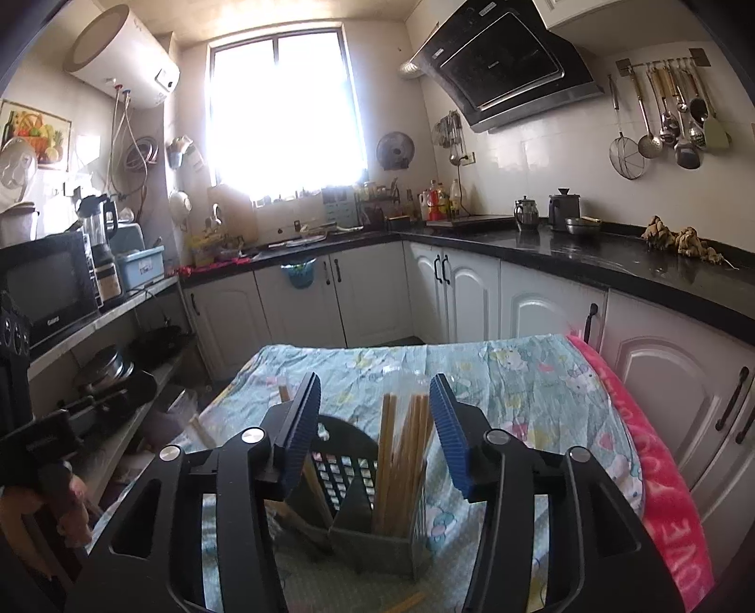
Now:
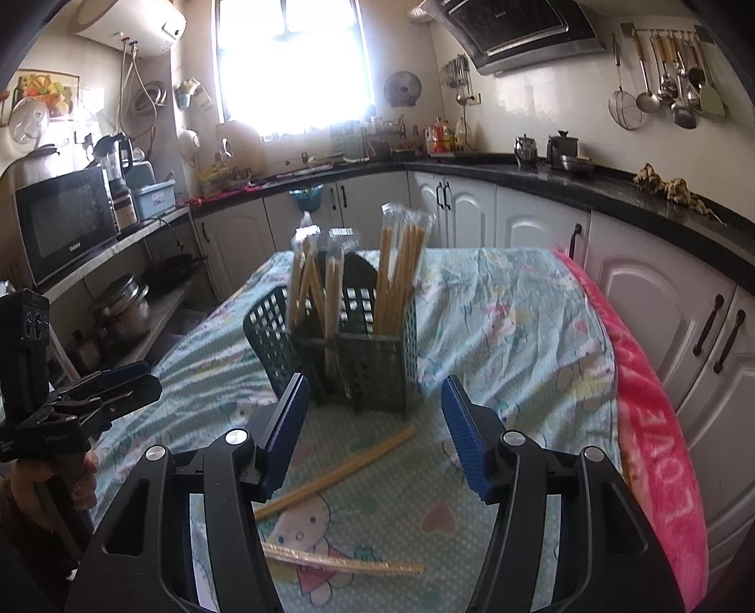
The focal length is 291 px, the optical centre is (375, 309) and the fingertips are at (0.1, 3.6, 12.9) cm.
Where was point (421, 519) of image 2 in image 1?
out of view
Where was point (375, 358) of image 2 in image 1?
[378, 548]
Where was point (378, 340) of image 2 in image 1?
[382, 539]
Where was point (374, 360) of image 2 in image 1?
[378, 549]
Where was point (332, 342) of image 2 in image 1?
[328, 536]
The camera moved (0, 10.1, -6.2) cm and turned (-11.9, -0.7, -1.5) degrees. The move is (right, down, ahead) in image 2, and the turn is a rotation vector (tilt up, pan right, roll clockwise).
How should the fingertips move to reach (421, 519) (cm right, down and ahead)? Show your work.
Same point in image 1: out of view, so can't triangulate
Depth by eye ~ 19.3 cm
Right of the camera ~ 3.8 cm
Down from the camera ~ 17.4 cm
From the fingertips = (right, down, depth) - fingertips = (3.8, 17.4, 19.3) - (0.1, 3.6, 12.9) = (3.7, 13.8, 6.4) cm
Between the fingers? no
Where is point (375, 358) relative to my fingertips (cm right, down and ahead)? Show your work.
Same point in image 1: (378, 548)
Lens distortion: too large to triangulate
Depth by eye ~ 26.2 cm
Right of the camera = (x - centre x) * depth / focal length = (375 - 375) * 26.2 / 291 = 0.0 cm
Down from the camera = (y - centre y) * depth / focal length = (358 - 309) * 26.2 / 291 = 4.4 cm
From the fingertips = (right, down, depth) - fingertips = (0.0, 4.4, 26.2) - (0.1, 3.6, 12.9) = (-0.1, 0.8, 13.3) cm
Between the fingers? no
